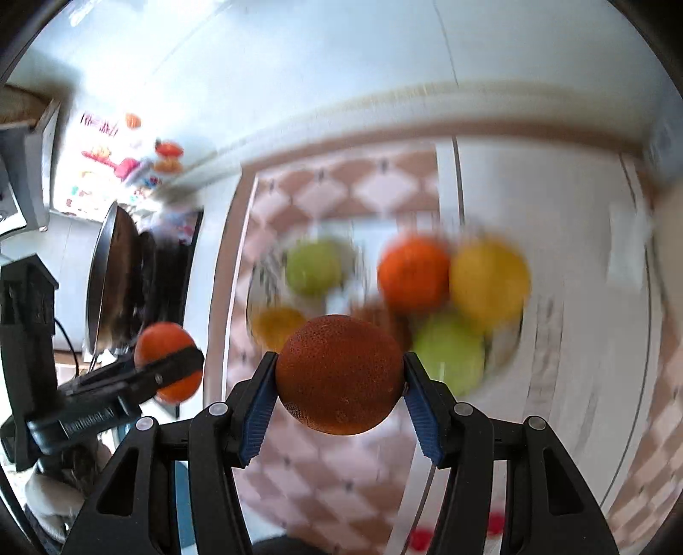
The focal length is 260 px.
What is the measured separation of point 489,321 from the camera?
0.154 m

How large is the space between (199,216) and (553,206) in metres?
0.527

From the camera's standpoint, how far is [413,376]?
0.093 m

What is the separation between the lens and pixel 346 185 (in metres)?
0.290

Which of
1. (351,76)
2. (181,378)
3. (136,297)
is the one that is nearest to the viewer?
(181,378)

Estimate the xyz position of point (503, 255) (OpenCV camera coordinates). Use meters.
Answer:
(0.103, -0.022, 0.142)

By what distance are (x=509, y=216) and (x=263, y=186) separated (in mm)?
323

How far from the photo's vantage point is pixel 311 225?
11.92 inches

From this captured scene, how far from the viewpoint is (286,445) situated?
0.891 feet

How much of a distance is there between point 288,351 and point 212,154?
1.379ft

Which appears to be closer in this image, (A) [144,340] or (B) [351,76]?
(A) [144,340]

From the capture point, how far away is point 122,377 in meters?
0.104

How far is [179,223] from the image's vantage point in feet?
1.503

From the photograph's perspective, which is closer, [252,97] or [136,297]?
[252,97]

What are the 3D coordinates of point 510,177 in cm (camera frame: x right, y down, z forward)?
(17.1, -11.3, 20.6)

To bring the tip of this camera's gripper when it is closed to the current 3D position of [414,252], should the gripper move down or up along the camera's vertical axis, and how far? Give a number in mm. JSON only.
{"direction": "up", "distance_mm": 65}

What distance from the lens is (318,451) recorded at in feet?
0.829

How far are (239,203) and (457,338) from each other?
14.11 inches

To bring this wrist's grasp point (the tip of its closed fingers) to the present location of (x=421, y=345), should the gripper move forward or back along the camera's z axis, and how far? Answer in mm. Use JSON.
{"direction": "forward", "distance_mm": 49}

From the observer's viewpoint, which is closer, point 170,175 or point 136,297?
point 136,297

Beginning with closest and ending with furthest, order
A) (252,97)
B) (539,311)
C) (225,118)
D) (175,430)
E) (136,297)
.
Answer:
(175,430) → (539,311) → (252,97) → (225,118) → (136,297)

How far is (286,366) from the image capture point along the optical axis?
0.316 feet

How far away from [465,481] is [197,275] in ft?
1.477

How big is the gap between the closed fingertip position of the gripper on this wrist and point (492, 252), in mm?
114

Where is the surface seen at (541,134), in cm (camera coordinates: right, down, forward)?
(22.5, -17.4, 19.0)

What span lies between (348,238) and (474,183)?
14.1 centimetres

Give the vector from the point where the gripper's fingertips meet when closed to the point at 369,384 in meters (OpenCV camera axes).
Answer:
(0.009, -0.003, -0.039)
